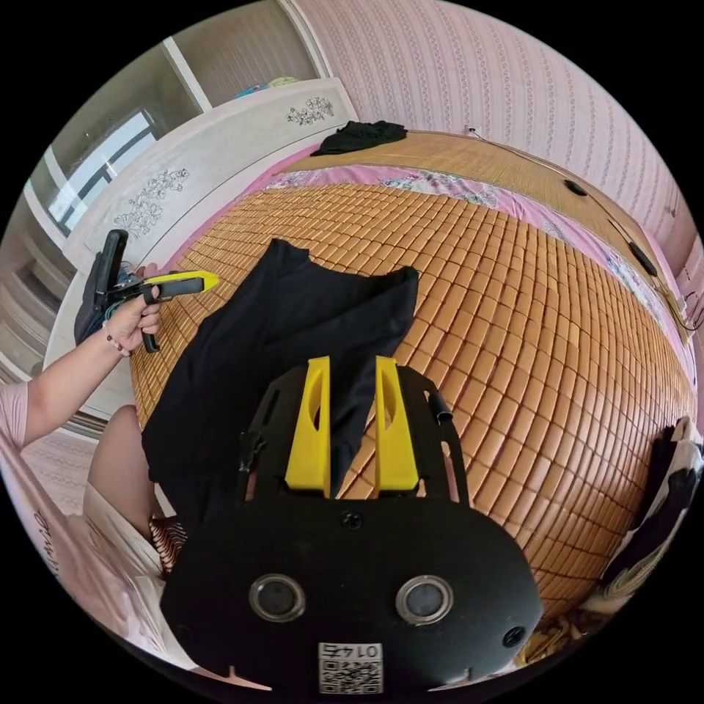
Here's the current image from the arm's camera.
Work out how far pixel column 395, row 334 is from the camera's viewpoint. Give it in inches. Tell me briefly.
Pixel column 395, row 334 lies at roughly 9.6 in from the camera.
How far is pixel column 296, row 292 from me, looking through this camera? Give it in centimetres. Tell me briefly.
The camera is separated from pixel column 296, row 292 by 31.5 cm.
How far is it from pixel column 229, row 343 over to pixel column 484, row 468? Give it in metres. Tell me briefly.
The distance from pixel column 229, row 343 to pixel column 484, row 468 is 0.371 m.
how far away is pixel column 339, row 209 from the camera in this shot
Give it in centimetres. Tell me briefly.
Along the camera's viewing axis, pixel column 339, row 209 is 41.6 cm out.
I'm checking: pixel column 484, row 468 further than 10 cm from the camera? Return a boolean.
True
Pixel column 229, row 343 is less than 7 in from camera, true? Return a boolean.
False
